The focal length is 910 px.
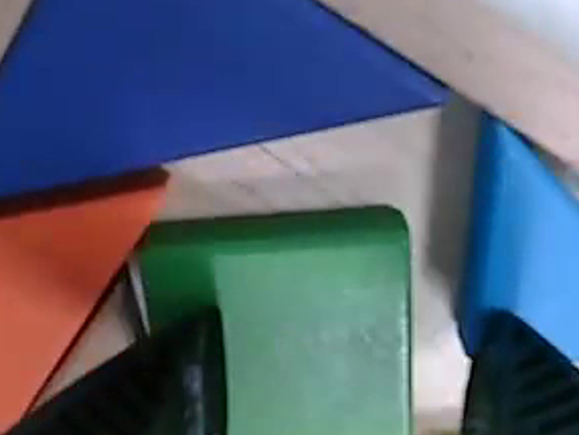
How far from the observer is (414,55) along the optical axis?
0.113m

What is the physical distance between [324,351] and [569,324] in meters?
0.035

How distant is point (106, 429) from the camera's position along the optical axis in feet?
0.345

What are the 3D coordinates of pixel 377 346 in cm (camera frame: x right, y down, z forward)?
(1.3, 1.9, 13.2)

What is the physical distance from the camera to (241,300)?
128mm

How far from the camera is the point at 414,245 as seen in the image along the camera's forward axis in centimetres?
13.2

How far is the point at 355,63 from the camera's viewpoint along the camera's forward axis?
4.46 inches

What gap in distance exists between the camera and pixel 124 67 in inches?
4.48

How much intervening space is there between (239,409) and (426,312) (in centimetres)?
3.1

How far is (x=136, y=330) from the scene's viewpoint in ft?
0.452

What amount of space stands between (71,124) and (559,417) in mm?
70

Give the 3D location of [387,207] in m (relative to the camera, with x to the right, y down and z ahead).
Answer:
(0.014, -0.001, 0.128)

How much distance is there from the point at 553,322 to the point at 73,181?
0.230 feet

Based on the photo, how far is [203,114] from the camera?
0.384 ft
